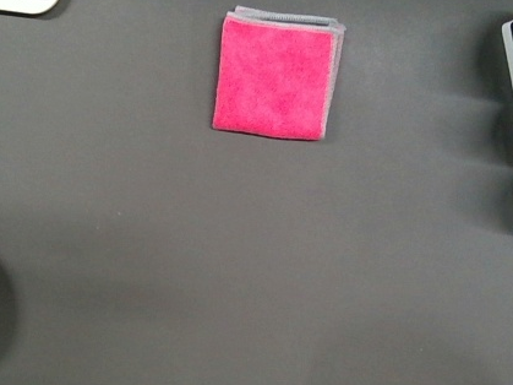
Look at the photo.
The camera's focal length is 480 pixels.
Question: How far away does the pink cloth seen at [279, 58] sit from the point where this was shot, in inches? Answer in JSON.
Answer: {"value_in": 19.2}

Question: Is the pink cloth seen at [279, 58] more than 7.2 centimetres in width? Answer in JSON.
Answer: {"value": true}

